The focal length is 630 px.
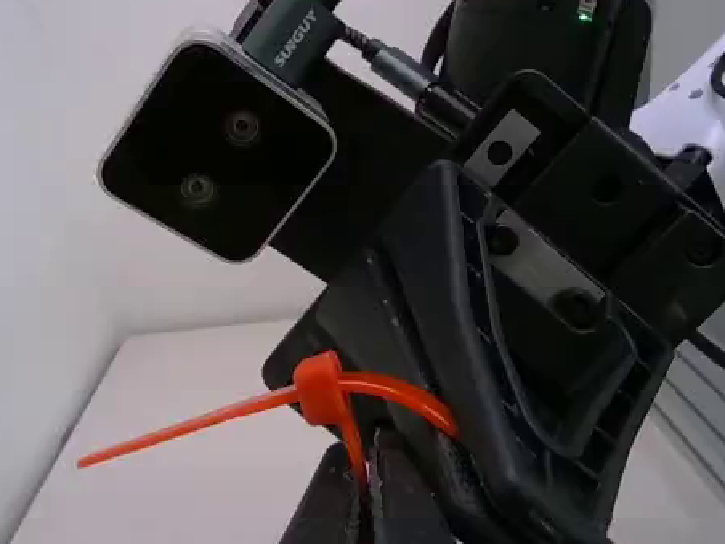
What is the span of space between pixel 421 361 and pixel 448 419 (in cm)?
1.8

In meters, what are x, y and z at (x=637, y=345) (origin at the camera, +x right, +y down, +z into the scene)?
(0.056, 0.015, 0.129)

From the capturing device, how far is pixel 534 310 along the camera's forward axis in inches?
5.08

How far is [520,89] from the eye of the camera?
0.148 m

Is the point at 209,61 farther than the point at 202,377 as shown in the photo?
No

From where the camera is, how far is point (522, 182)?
0.508 ft

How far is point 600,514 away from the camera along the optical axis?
82 mm

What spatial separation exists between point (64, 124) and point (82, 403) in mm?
380

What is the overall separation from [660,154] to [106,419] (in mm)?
728

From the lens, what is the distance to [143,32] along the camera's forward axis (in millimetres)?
810

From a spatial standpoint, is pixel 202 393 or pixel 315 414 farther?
pixel 202 393

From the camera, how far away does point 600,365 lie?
12.6 cm

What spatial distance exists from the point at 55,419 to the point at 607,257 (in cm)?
76.6

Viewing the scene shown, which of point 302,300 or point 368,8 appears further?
point 302,300

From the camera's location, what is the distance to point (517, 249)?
0.133 meters

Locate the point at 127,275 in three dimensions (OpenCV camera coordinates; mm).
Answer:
(-356, 4, 947)

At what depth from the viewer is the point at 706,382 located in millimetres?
683

